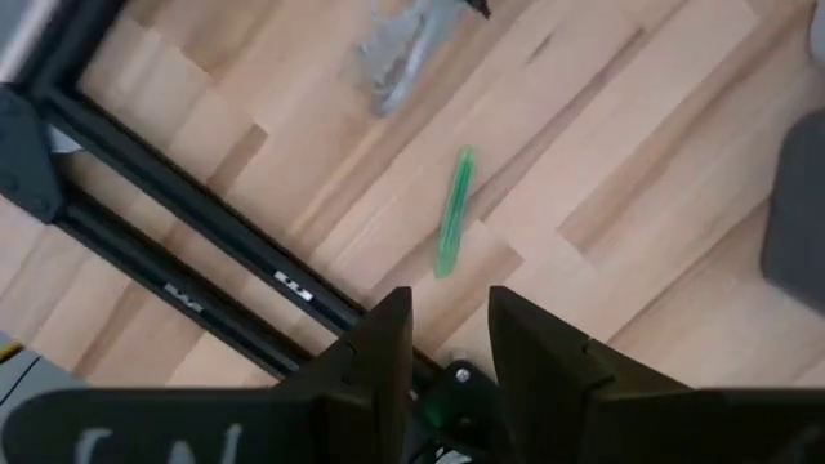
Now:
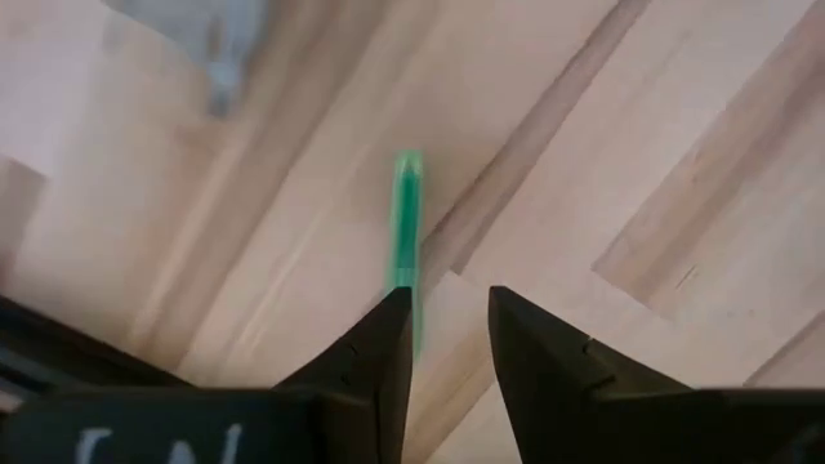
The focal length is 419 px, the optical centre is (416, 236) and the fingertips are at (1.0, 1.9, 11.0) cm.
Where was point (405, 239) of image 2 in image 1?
[457, 197]
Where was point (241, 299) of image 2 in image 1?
[356, 221]
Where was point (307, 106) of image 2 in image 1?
[422, 116]
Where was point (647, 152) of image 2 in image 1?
[595, 165]
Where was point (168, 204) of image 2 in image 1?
[330, 159]
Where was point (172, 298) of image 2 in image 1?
[316, 215]
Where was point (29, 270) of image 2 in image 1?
[240, 186]
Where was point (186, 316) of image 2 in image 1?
[321, 227]
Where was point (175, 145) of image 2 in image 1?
[344, 127]
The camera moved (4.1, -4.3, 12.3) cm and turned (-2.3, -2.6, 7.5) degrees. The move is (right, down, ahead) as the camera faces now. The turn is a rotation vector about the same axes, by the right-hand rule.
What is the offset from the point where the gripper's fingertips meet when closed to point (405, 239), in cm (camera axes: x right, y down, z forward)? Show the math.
Same point in image 1: (457, 197)
Lens distortion: small
Without the rotation = (457, 197) rotated by (2.3, 2.6, -7.5) degrees = (470, 173)
Disparity in y = 173 − 239 = -66 px
Pixels from centre = 173 − 236 = -63 px
Depth = (focal length × move down − pixels from centre × move ahead) / disparity = (419 × (-4.3) − (-63) × 12.3) / (-66) = (-1801.7 − (-774.9)) / (-66) = -1026.8 / (-66) = 15.6 cm
Right of the camera = (x − centre x) × depth / focal length = (405 − 416) × 15.6 / 419 = -0.4 cm
Down from the camera = (y − centre y) × depth / focal length = (239 − 236) × 15.6 / 419 = 0.1 cm
Offset = (right, down, depth) − fingertips = (-0.4, 0.1, 15.6) − (1.0, 1.9, 11.0) = (-1.4, -1.8, 4.6) cm
Between the fingers? no
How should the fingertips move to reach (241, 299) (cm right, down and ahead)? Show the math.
Same point in image 1: (356, 221)
Lens distortion: small
Without the rotation = (356, 221) rotated by (2.3, 2.6, -7.5) degrees = (373, 211)
Disparity in x = 373 − 241 = 132 px
Pixels from centre = 373 − 416 = -43 px
Depth = (focal length × move right − pixels from centre × move ahead) / disparity = (419 × 4.1 − (-43) × 12.3) / 132 = (1717.9 − (-528.9)) / 132 = 2246.8 / 132 = 17.0 cm
Right of the camera = (x − centre x) × depth / focal length = (241 − 416) × 17.0 / 419 = -7.1 cm
Down from the camera = (y − centre y) × depth / focal length = (299 − 236) × 17.0 / 419 = 2.6 cm
Offset = (right, down, depth) − fingertips = (-7.1, 2.6, 17.0) − (1.0, 1.9, 11.0) = (-8.1, 0.7, 6.0) cm
Between the fingers? no
